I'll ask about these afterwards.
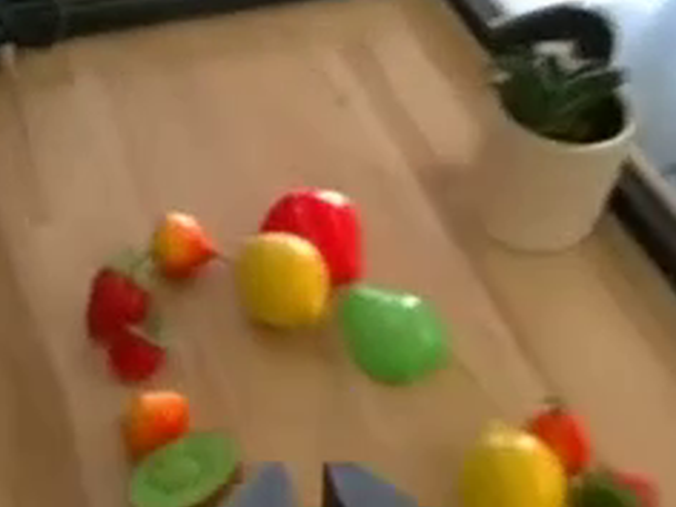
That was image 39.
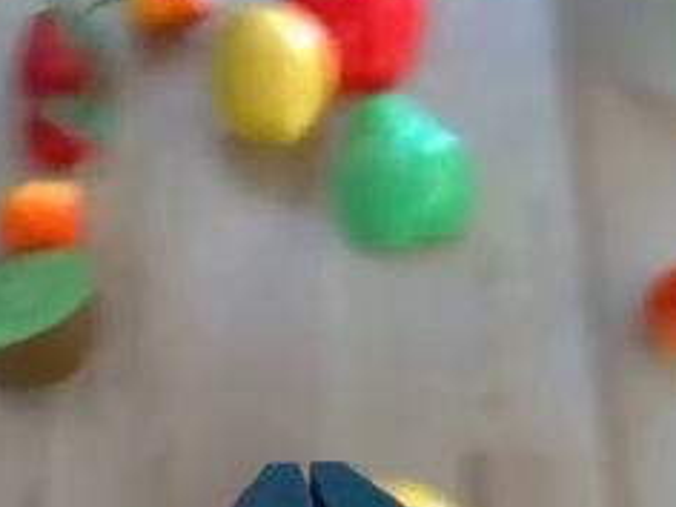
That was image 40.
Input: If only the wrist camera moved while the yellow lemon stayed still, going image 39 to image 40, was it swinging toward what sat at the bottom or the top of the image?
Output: the bottom
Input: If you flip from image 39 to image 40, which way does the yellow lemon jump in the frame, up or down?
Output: up
